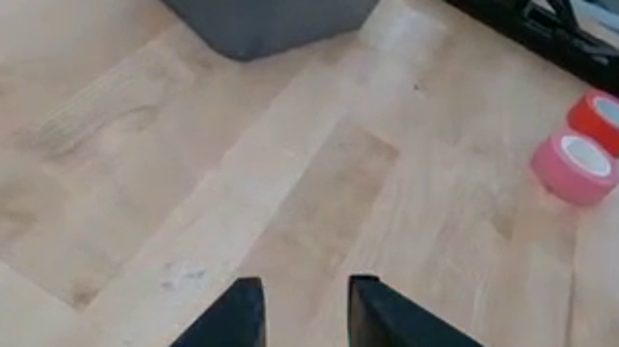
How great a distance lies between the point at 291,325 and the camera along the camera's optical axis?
334mm

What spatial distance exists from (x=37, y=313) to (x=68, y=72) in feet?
0.568

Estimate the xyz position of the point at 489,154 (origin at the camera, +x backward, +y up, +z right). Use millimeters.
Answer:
(-525, 15, 136)

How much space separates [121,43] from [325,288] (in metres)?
0.217

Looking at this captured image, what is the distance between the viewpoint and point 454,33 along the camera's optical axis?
653 mm

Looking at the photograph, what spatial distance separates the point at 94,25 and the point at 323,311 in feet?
0.813

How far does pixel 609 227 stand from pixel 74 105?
1.302ft

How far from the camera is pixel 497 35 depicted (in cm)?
68.7

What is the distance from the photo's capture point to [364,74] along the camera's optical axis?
21.08 inches

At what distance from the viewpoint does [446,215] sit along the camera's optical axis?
449 millimetres

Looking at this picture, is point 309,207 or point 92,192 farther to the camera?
point 309,207

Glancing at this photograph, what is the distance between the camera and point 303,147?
439 millimetres

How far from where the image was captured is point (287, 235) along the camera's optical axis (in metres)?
0.377

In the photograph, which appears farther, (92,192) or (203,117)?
(203,117)

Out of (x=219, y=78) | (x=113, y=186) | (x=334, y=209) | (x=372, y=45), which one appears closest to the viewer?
(x=113, y=186)

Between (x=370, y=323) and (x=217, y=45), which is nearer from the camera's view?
(x=370, y=323)

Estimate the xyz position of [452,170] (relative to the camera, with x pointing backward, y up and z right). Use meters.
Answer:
(-0.489, 0.002, 0.101)

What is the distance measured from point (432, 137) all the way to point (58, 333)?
320mm

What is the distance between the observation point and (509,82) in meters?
0.623

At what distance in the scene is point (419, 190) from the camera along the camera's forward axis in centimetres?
45.7

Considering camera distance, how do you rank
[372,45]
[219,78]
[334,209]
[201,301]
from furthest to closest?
[372,45] → [219,78] → [334,209] → [201,301]

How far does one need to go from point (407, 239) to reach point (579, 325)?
0.120 metres

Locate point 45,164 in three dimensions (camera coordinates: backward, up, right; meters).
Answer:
(-0.341, 0.005, -0.141)
